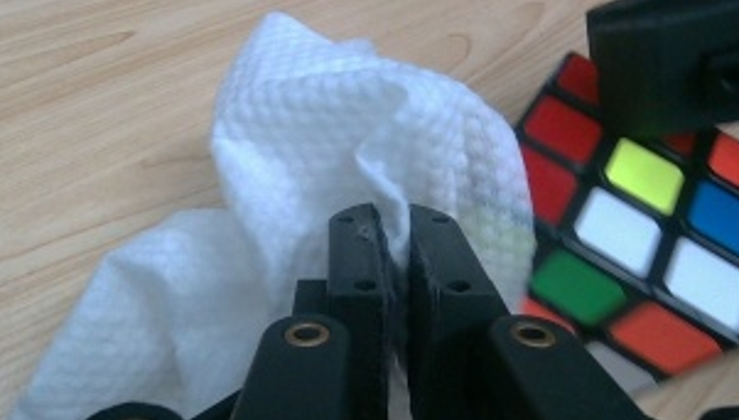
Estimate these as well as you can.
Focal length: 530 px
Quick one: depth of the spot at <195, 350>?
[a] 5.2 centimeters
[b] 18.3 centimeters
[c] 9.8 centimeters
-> [c]
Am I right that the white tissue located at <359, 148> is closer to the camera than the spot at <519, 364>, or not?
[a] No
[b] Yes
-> [a]
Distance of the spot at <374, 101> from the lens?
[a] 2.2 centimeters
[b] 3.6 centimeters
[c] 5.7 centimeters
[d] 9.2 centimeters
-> [d]
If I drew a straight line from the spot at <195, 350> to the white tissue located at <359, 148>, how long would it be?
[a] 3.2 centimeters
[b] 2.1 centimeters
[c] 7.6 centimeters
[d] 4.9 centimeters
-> [d]
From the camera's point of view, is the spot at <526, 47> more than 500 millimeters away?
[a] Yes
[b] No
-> [b]
